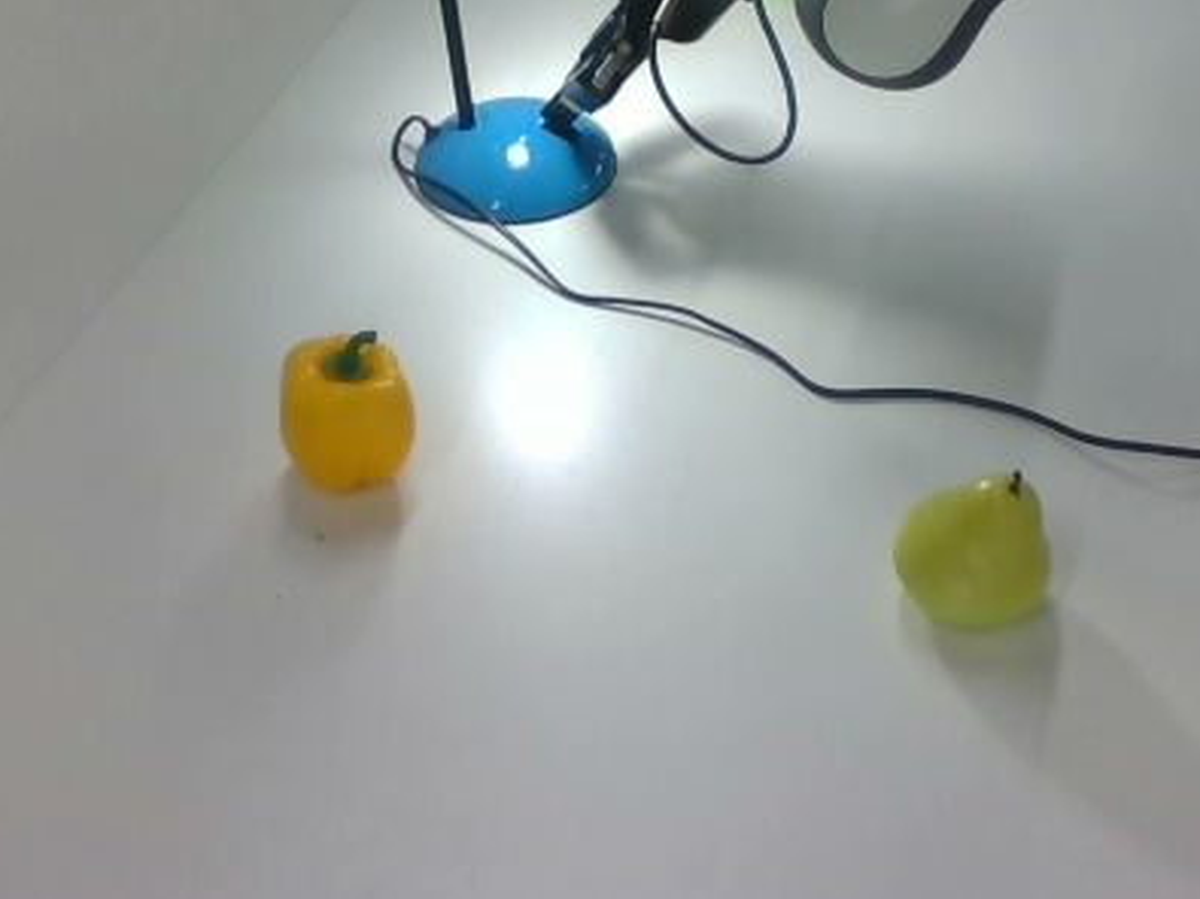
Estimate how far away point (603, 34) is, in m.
1.187
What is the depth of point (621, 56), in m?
1.166
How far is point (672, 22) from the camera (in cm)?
114.4
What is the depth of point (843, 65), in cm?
102.1
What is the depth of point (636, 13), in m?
1.148
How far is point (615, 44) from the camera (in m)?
1.161
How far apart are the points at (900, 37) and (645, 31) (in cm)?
20.8
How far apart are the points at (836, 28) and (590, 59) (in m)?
0.243
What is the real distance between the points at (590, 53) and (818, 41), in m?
0.216
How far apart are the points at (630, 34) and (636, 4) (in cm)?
2.1
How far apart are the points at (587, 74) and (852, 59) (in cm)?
20.7
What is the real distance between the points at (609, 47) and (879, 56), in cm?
21.7
